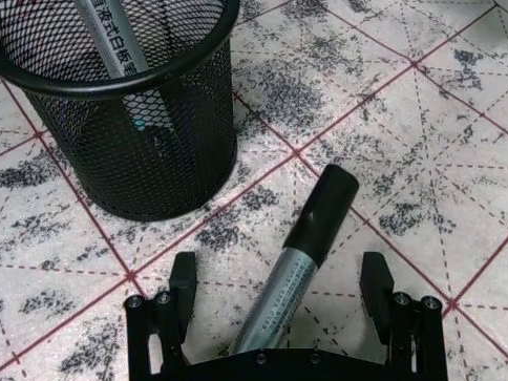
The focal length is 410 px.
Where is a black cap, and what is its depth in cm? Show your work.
Pixel: (312, 234)
Opposite edges: (304, 204), (341, 223)
Span in pixels = sqrt((341 - 304)^2 + (223 - 204)^2) = 42 px
Real span: about 1.9 cm
Distance = focal length * real span / span in pixels = 410 * 1.9 / 42 = 18.5 cm
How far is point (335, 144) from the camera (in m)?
0.226
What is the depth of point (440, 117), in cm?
23.7
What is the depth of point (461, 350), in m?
0.168
